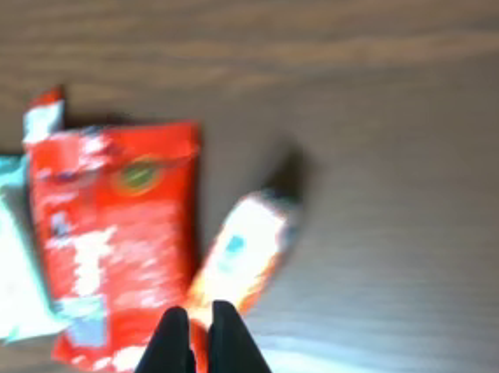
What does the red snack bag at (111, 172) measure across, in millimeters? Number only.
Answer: 98
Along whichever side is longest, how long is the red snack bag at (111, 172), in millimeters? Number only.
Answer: 150
